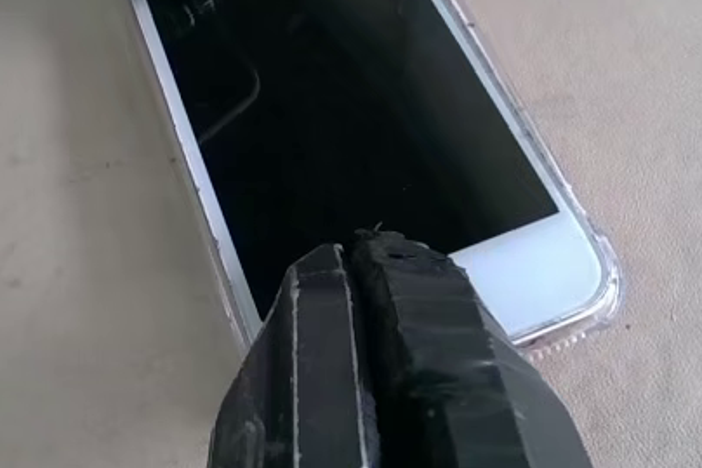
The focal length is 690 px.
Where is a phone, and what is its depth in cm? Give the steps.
Position in the image: (339, 105)
Edge pixels: (202, 210), (478, 39)
Span in the image = √((478 - 202)² + (210 - 39)²) = 325 px
Actual span ≈ 5.8 cm
Depth = focal length · actual span / span in the image = 690 · 5.8 / 325 = 12.3 cm
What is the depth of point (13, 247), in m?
0.12
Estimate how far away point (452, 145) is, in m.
0.11
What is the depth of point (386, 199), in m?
0.11
